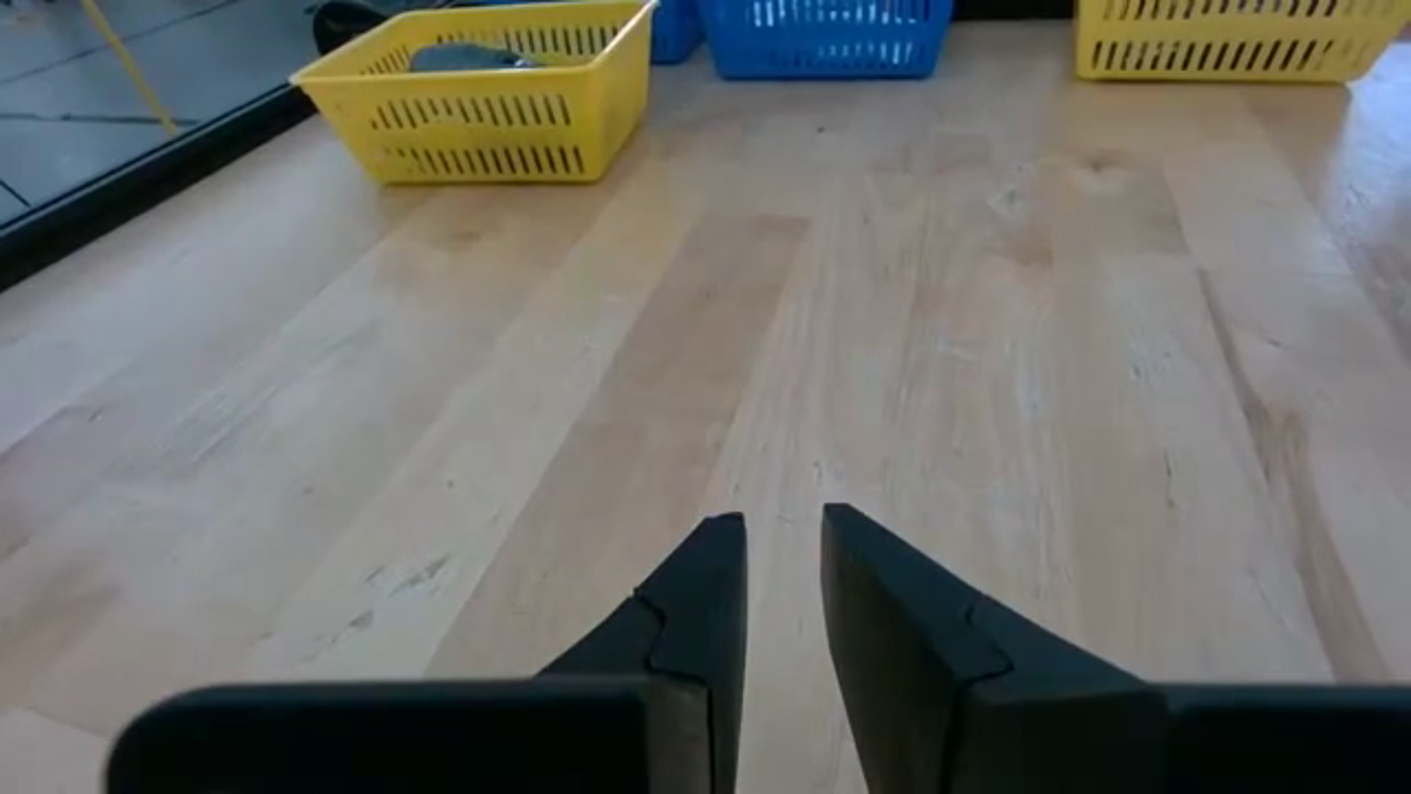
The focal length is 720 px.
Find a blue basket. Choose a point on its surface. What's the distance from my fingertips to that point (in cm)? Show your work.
Where the fingertips would meet: pixel (777, 531), depth ≈ 11.0 cm
Blue basket: pixel (805, 40), depth ≈ 40.4 cm
Forward = object depth - fingertip depth = 40.4 - 11.0 = 29.4 cm
Right of the fingertips ≈ 4.3 cm
Down from the fingertips ≈ -22.7 cm
Total distance = √(forward² + right² + down²) = √(29.4² + 4.3² + (-22.7)²) = 37.4 cm
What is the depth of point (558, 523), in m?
0.191
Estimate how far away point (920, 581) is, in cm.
7.9
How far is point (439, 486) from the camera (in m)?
0.205
